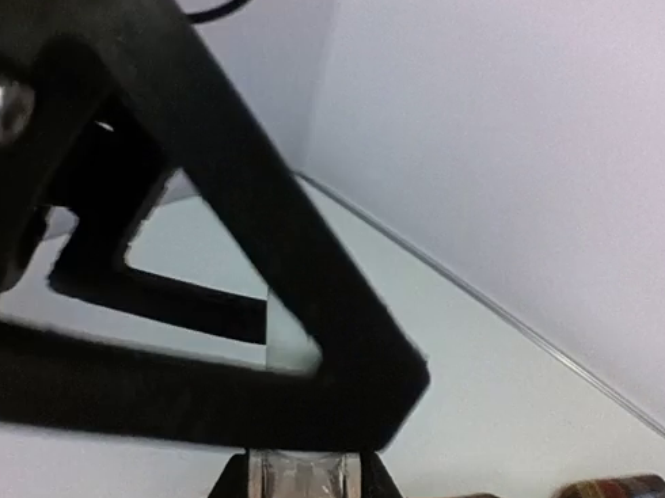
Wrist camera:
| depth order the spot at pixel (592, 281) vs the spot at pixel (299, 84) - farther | the spot at pixel (299, 84) |
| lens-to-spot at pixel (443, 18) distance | 65.1 centimetres |
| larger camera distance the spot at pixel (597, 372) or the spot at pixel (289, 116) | the spot at pixel (289, 116) |
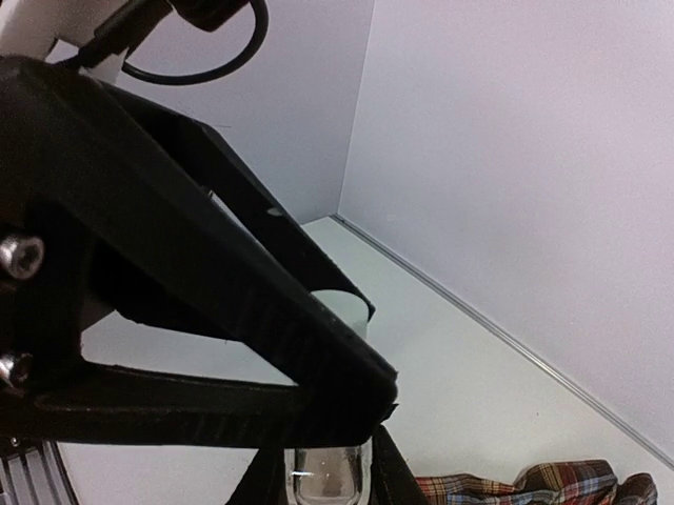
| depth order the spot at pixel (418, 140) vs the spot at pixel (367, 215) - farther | the spot at pixel (367, 215) |
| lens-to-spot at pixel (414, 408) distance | 48.7 centimetres |
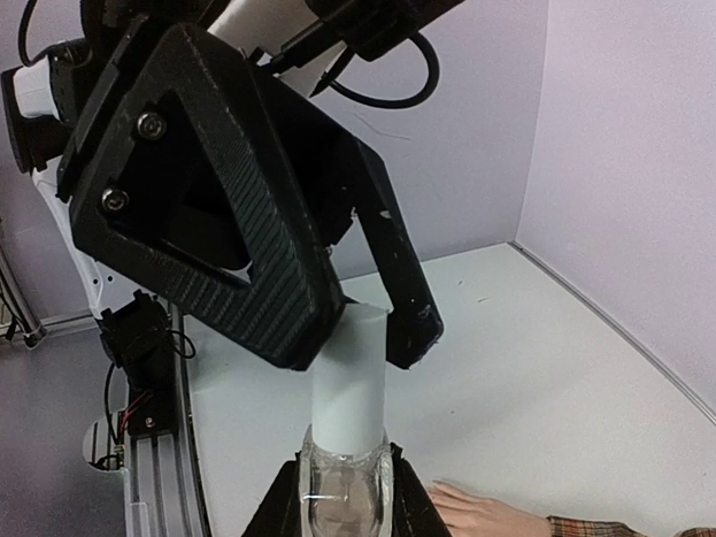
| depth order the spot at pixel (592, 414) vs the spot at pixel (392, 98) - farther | the spot at pixel (392, 98) |
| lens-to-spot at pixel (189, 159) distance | 8.8 centimetres |
